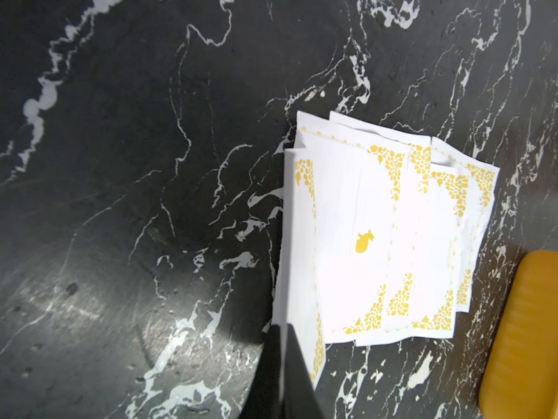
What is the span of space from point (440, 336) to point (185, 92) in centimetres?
26.8

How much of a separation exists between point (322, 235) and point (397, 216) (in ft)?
0.221

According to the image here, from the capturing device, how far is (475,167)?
229 millimetres

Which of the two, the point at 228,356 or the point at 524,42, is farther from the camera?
the point at 524,42

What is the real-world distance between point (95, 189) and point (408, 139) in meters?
0.200

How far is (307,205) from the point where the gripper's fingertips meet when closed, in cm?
6.9

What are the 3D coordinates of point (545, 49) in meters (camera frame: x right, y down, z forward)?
(0.323, -0.181, 0.274)

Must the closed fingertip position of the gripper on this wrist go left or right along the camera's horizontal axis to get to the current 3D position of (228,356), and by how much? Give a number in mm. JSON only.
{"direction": "left", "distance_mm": 32}

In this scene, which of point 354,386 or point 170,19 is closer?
point 170,19

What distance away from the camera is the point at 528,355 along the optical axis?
26.2cm

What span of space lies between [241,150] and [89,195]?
0.074m

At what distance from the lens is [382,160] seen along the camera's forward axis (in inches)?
6.56

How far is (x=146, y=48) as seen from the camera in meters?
0.108

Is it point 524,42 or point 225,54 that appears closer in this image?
point 225,54

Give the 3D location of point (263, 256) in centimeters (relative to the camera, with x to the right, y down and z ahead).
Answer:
(-1.0, 2.7, 14.6)

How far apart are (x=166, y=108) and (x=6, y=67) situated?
5.6 cm

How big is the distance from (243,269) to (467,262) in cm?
23.3

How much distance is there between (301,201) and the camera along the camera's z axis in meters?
0.136

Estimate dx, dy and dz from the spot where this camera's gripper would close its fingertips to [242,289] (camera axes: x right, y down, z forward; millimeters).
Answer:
(-23, -3, 47)

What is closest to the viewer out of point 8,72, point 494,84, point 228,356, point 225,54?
point 8,72

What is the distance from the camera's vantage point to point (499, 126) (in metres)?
0.248

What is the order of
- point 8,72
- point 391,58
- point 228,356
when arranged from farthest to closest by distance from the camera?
point 391,58, point 228,356, point 8,72

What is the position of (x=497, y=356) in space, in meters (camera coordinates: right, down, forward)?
(0.269, 0.169, 0.287)

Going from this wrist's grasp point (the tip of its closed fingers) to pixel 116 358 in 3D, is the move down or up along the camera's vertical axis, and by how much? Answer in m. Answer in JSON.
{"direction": "down", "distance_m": 0.021}

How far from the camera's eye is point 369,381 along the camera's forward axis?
204mm

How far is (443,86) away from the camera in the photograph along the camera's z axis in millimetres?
201

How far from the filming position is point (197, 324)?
13.4cm
